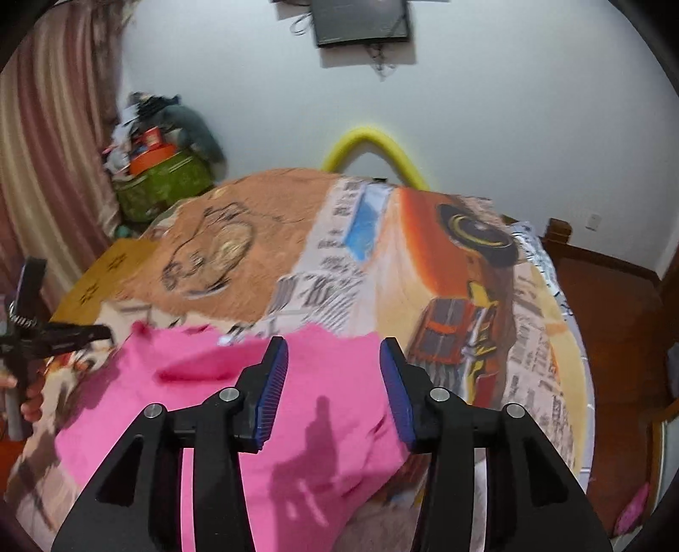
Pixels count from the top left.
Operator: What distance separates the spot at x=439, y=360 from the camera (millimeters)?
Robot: Approximately 220mm.
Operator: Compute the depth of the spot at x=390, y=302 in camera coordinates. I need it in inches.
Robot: 12.0in, roughly.
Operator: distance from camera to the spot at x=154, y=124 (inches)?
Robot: Roughly 39.3in.
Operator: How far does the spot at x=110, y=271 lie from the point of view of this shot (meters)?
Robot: Maybe 0.571m.
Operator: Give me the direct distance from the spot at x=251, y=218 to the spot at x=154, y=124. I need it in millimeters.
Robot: The distance is about 1222mm.
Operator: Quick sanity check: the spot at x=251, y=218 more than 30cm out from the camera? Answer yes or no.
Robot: yes
